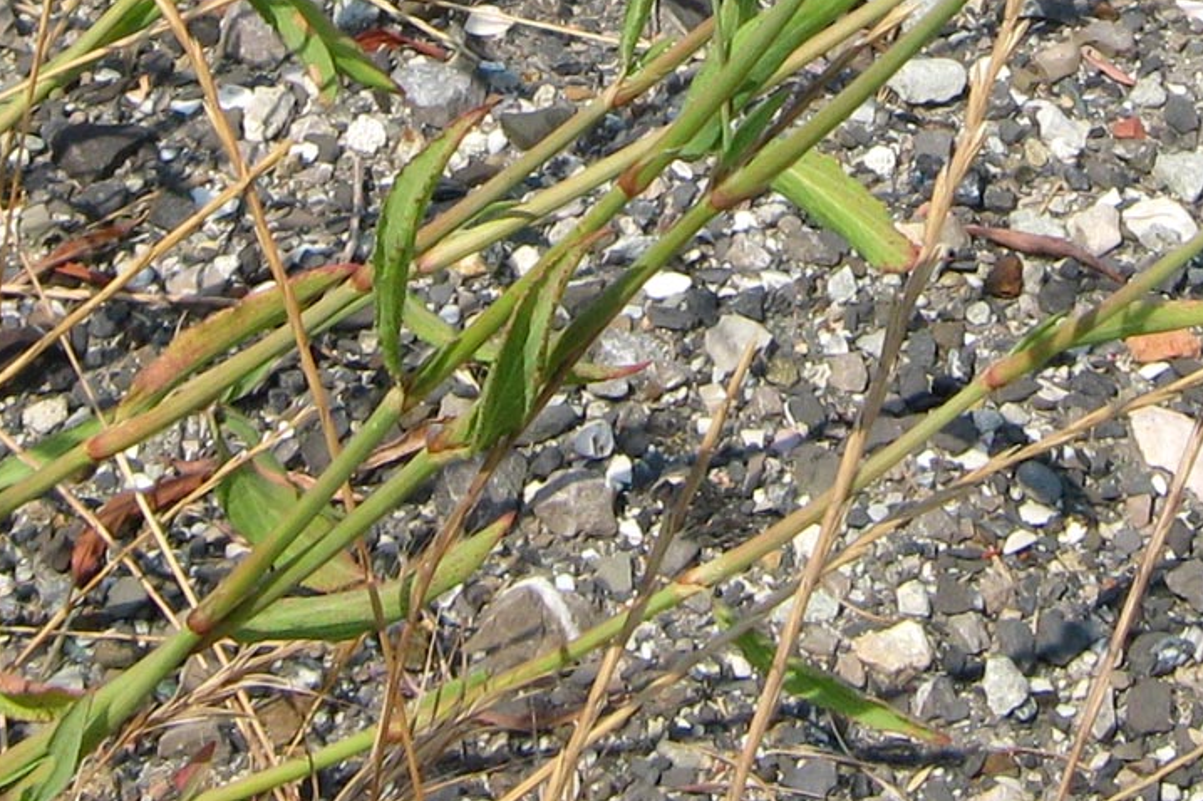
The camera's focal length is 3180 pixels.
Operator: The lance-shaped leaf at (357, 600) is how far from the camera, in cm? Number only.
Robot: 48.0
Operator: Could you tell me how long the lance-shaped leaf at (357, 600) is in the real world, in cm? Number only.
Robot: 4.6
